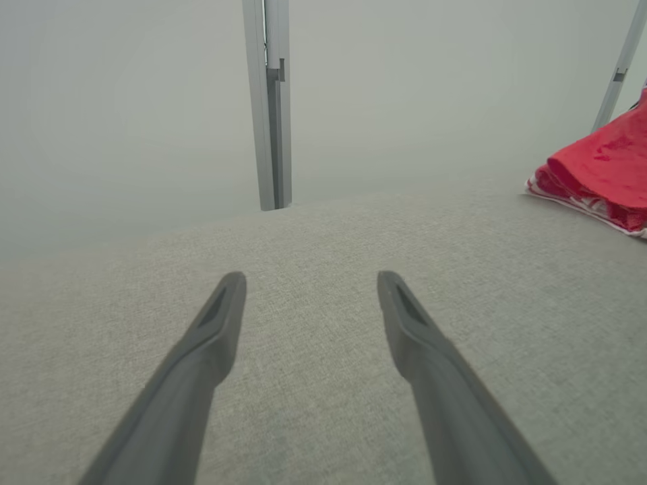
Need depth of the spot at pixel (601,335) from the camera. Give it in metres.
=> 0.183 metres
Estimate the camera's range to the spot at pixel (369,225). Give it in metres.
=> 0.308 metres
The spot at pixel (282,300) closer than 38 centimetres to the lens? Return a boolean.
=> True
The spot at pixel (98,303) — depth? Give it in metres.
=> 0.201 metres
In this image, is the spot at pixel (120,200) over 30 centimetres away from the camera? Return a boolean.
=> True
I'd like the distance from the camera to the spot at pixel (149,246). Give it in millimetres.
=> 272 millimetres
